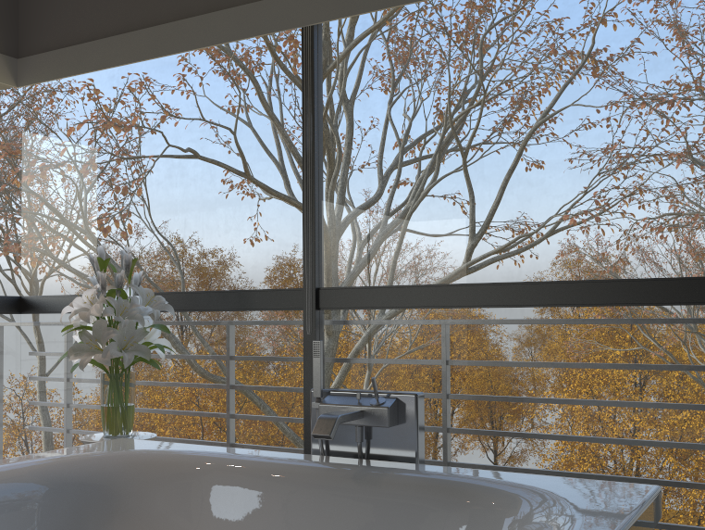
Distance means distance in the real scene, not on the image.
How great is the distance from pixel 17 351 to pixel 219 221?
2.33m

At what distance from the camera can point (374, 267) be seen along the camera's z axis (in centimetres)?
506

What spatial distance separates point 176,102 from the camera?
6216mm

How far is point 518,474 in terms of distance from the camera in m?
2.33

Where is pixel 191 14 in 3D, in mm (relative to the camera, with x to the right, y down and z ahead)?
(-737, -1147, 3793)

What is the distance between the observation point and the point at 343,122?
543cm

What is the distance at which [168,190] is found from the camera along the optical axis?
20.0 ft

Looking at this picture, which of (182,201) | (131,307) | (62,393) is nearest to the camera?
(131,307)

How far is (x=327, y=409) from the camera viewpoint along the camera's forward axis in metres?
2.67

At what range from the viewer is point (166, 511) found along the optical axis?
2.67m

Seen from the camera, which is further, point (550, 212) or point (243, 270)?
point (243, 270)

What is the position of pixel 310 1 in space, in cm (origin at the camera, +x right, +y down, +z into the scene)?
(-18, -110, 346)

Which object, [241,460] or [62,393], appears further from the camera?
[62,393]

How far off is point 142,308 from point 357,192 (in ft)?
7.38

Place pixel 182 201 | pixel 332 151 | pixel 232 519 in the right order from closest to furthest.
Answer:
1. pixel 232 519
2. pixel 182 201
3. pixel 332 151

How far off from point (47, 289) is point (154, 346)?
3.74 m

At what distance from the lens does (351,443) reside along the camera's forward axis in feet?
8.84

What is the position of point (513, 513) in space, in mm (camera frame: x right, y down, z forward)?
(413, 640, 2098)

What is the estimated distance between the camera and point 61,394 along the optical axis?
6.42m

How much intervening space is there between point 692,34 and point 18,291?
2892cm

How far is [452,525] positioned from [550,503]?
326mm

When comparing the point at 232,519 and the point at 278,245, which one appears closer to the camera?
the point at 232,519

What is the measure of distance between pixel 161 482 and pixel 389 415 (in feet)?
2.64
